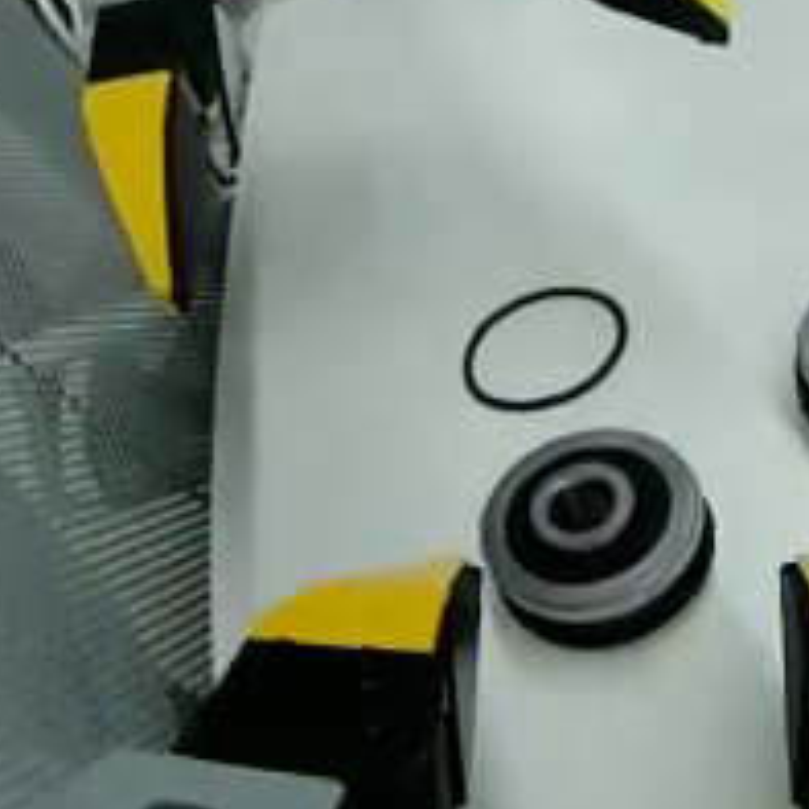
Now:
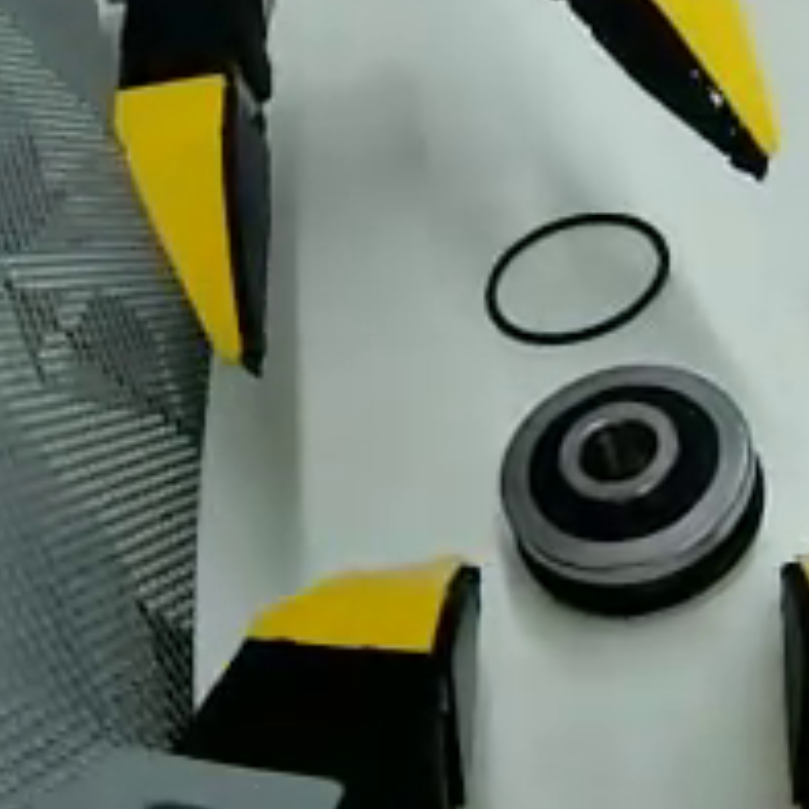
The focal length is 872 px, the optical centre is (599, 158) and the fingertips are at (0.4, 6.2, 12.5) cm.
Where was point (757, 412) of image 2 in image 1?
[707, 463]
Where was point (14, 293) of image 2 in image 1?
[22, 366]
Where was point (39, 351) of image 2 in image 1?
[50, 423]
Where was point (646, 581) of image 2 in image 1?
[613, 617]
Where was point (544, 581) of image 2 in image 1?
[522, 619]
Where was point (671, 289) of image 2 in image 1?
[628, 356]
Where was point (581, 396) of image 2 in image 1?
[548, 458]
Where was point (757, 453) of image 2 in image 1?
[707, 501]
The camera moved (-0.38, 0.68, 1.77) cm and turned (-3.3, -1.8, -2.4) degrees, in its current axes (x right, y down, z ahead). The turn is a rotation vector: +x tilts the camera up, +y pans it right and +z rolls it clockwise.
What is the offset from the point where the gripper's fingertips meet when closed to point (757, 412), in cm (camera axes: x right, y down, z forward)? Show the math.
Same point in image 1: (707, 463)
Lens distortion: small
Without the rotation = (707, 463) rotated by (3.3, 1.8, 2.4) degrees = (721, 414)
Parallax in x = 721 - 757 = -36 px
Pixels from centre = 721 - 599 = 122 px
Depth = (focal length × move right - pixels from centre × move ahead) / parallax = (872 × (-0.38) - 122 × 1.77) / (-36) = (-331.36 - 215.94) / (-36) = -547.3 / (-36) = 15.2 cm
Right of the camera ≈ 2.9 cm
Down from the camera ≈ 4.6 cm
From the fingertips = (right, down, depth) - fingertips = (2.9, 4.6, 15.2) - (0.4, 6.2, 12.5) = (2.5, -1.6, 2.7) cm
If I closed now, would that point be between the fingertips? no
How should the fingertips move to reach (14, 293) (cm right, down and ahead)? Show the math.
Same point in image 1: (22, 366)
Lens distortion: too large to triangulate
Depth by eye ≈ 18.0 cm
Right of the camera ≈ -14.6 cm
Down from the camera ≈ 3.4 cm
From the fingertips = (right, down, depth) - fingertips = (-14.6, 3.4, 18.0) - (0.4, 6.2, 12.5) = (-15.0, -2.8, 5.5) cm
If I closed now, would that point be between the fingertips? no
